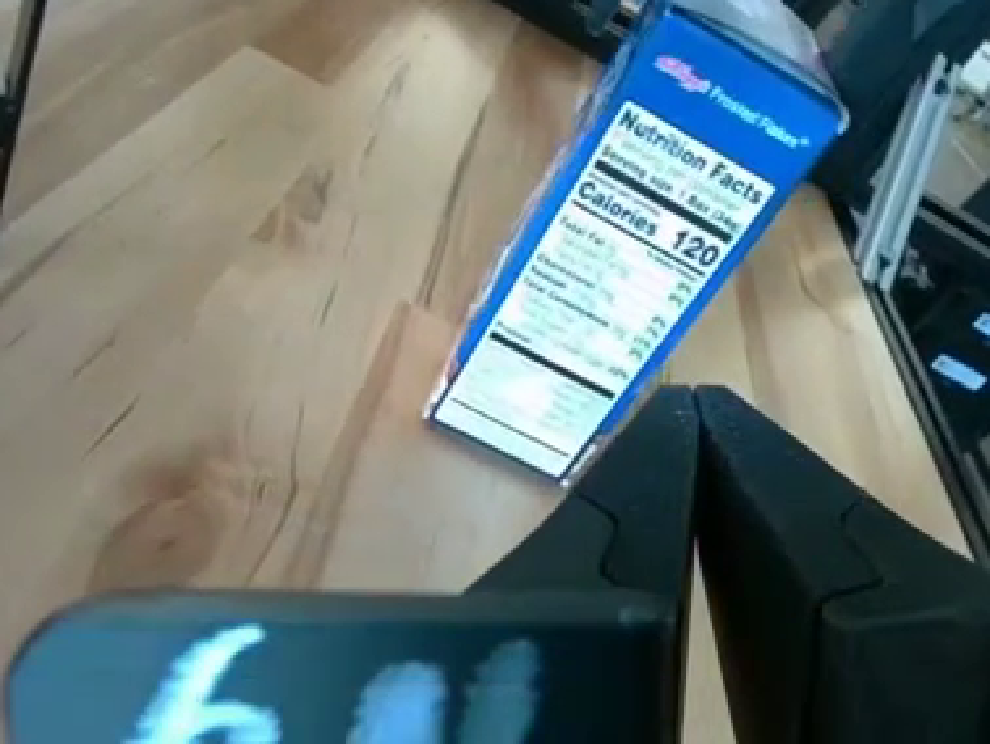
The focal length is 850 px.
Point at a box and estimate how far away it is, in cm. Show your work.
Location: (713, 116)
Edges: (551, 176), (724, 279)
Size in pixels = √((724 − 551)² + (279 − 176)²) = 201 px
True size ≈ 4.4 cm
Depth = focal length × true size / size in pixels = 850 × 4.4 / 201 = 18.6 cm
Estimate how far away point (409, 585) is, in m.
0.180
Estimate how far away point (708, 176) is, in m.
0.176
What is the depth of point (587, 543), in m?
0.065
